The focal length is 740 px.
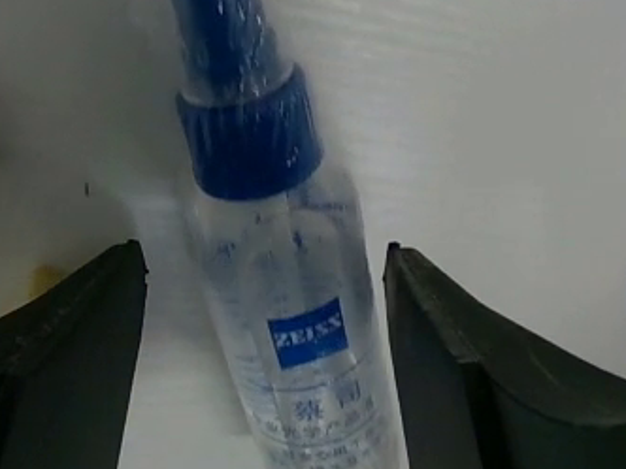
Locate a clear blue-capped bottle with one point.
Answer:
(280, 283)

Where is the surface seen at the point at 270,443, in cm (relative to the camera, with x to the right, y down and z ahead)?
(-0.9, 4.3, 15.8)

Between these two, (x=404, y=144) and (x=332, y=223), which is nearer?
(x=332, y=223)

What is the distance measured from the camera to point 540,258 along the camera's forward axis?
188 mm

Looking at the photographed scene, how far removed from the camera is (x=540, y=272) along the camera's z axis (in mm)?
191

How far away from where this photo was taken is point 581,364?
89mm

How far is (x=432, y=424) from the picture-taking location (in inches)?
4.19

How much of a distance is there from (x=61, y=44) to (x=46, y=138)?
18mm

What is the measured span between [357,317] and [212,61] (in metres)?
0.059

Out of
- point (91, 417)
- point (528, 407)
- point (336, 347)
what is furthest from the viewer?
point (336, 347)

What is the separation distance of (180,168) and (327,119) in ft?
0.101

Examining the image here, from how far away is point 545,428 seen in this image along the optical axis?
6.0cm

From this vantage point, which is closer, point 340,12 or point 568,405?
point 568,405

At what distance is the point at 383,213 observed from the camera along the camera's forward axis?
6.49 inches

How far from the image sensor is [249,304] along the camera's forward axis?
0.135m

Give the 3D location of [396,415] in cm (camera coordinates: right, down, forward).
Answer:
(2.1, 4.6, 19.3)

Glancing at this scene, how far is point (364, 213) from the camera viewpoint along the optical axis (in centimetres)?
16.3

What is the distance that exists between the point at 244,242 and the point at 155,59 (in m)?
0.036
